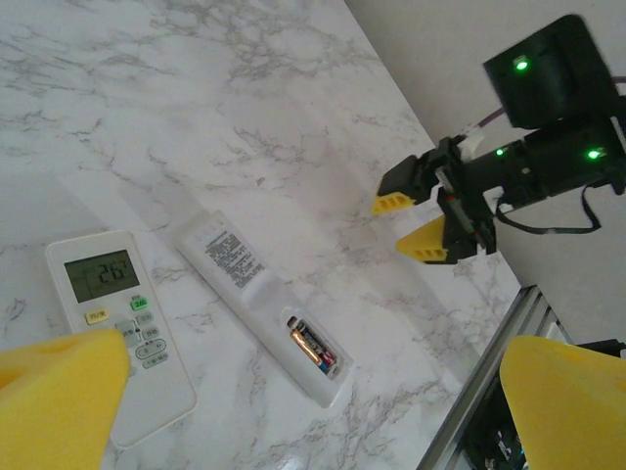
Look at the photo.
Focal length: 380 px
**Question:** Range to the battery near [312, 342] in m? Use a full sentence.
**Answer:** The battery near [312, 342] has a depth from the camera of 0.316m.

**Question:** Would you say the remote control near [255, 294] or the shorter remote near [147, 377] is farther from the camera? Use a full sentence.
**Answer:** Between the remote control near [255, 294] and the shorter remote near [147, 377], the object deeper in the scene is the remote control.

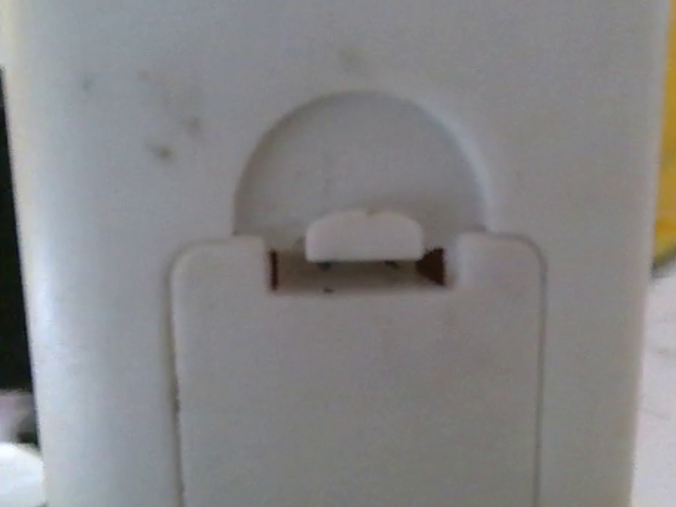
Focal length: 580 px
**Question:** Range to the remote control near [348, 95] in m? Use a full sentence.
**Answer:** The remote control near [348, 95] has a depth from the camera of 0.048m.

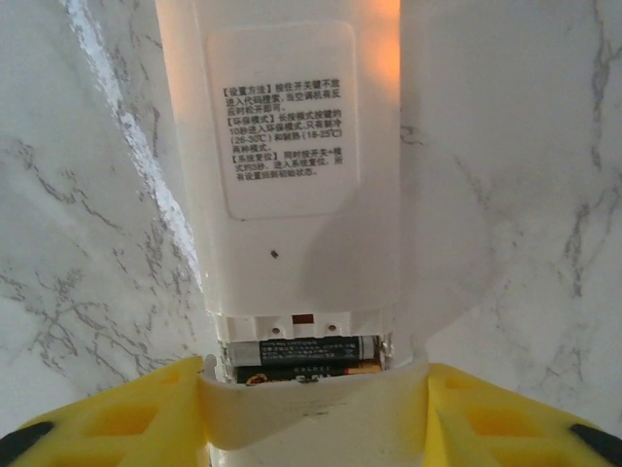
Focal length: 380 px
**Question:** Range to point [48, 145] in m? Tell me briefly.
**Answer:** Point [48, 145] has a depth from the camera of 0.104m.

